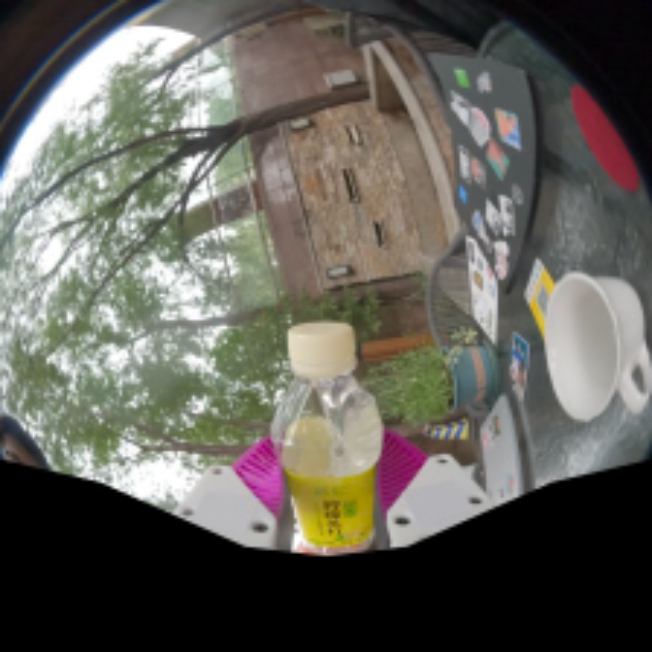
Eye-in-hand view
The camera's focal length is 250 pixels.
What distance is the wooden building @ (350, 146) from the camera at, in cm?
269.9cm
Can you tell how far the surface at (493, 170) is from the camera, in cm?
27.0cm
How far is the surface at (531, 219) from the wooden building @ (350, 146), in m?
3.275m
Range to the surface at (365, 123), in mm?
2530mm
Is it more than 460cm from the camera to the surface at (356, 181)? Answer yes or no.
no
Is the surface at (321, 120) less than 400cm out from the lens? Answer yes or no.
yes
